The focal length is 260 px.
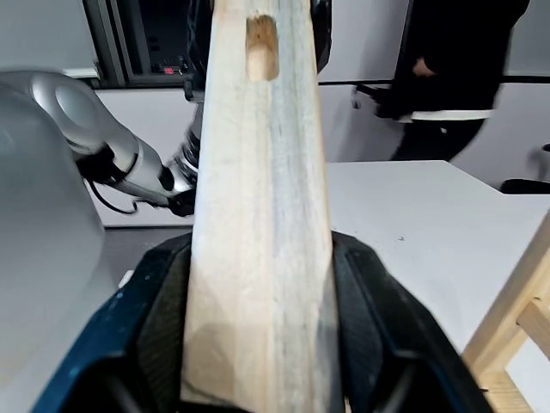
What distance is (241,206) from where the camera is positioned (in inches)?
3.12

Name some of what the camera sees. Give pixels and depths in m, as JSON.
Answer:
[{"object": "board", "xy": [259, 216], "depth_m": 0.078}]

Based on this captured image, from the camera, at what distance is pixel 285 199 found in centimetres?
8.0

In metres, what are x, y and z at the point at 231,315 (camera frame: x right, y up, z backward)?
(-0.010, -0.025, -0.069)

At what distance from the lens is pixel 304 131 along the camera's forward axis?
0.09 metres

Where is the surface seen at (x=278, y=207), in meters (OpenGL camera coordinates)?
(0.002, 0.004, -0.079)

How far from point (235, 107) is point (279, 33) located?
3.8cm

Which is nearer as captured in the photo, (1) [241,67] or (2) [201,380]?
(2) [201,380]

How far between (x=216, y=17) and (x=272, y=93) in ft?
0.16

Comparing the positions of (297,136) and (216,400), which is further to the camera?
(297,136)

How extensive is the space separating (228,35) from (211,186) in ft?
0.22

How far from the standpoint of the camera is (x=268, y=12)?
0.349ft

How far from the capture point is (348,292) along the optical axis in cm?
6.6

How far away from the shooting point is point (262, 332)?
6.7cm

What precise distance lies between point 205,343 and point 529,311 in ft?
0.84

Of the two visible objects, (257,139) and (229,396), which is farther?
(257,139)

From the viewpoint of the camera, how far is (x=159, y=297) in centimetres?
6.0

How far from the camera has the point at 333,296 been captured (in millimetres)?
72
